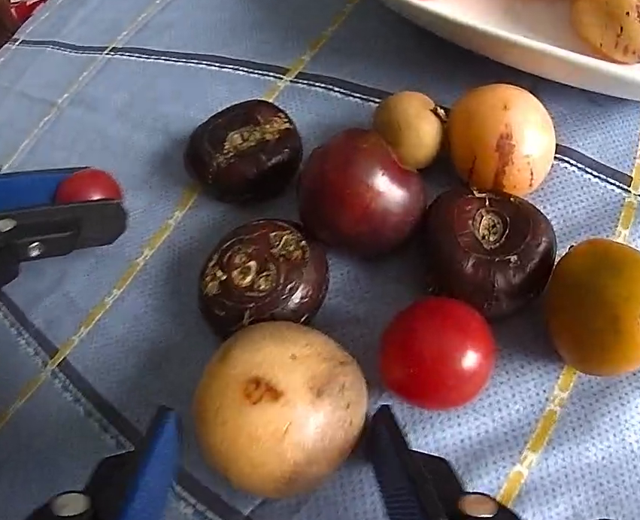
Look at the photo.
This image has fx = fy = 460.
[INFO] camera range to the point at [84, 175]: 16.1cm
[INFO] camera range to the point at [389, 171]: 13.2cm
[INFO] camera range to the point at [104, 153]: 21.9cm
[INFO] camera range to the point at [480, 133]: 13.8cm
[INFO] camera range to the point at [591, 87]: 14.2cm
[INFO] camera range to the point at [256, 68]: 21.7cm
